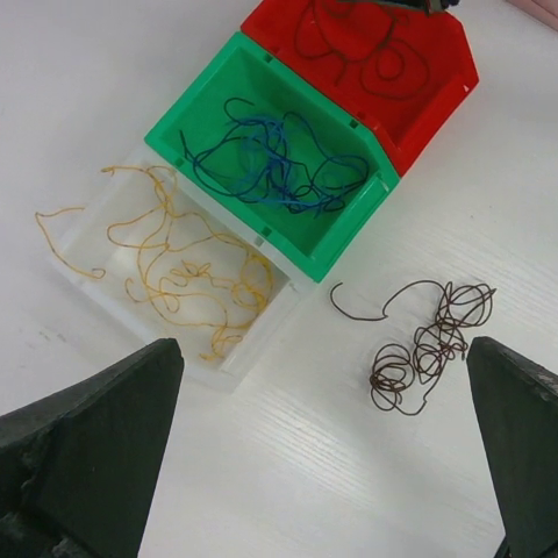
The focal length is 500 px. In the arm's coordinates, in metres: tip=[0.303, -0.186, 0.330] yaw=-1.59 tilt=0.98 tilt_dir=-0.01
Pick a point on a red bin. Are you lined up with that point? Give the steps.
Red bin: at (385, 57)
Where the gripper would land if lowered straight down: (328, 333)
Offset right in the image: about 0.056 m
Offset up in the image: about 0.266 m
Image right, in the arm's axes = (cos(yaw), sin(yaw)) = (cos(-1.59), sin(-1.59)) = (-0.019, -1.000)
Image up, in the arm's axes = (-sin(yaw), cos(yaw)) = (1.000, -0.019)
Move = offset right * image right + offset up * image up = 0.056 * (-0.019, -1.000) + 0.266 * (1.000, -0.019) = (0.265, -0.061) m
Goal = tip + move = (0.303, -0.186) + (0.265, -0.061) = (0.568, -0.247) m
Length of the move = sqrt(0.265^2 + (-0.061)^2) = 0.272 m
Lined up (within 0.02 m)? 0.272 >= 0.02, so no
